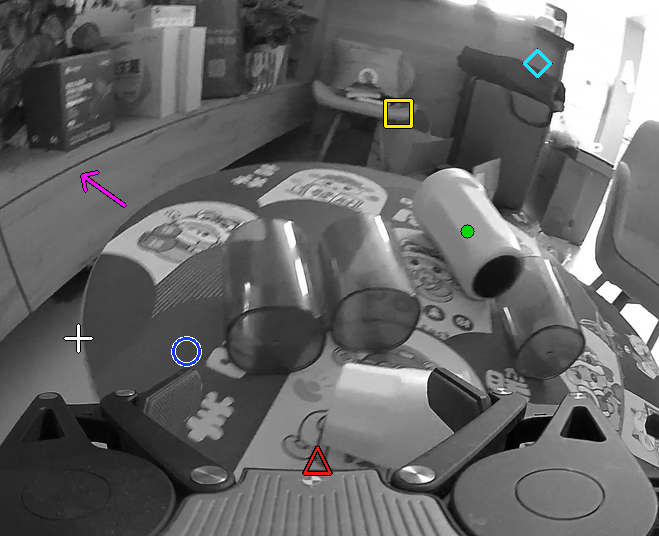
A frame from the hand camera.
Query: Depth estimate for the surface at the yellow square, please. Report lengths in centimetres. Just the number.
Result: 137.5
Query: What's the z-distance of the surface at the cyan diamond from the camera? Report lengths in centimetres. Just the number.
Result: 139.8
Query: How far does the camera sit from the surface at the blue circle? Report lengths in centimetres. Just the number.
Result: 22.6
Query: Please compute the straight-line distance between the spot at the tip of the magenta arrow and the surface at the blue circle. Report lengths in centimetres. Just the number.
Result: 55.9
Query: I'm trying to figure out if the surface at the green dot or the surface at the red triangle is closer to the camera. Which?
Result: surface at the red triangle
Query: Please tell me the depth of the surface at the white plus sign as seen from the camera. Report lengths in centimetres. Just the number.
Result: 72.0
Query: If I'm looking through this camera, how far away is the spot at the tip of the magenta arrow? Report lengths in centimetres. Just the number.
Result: 55.3
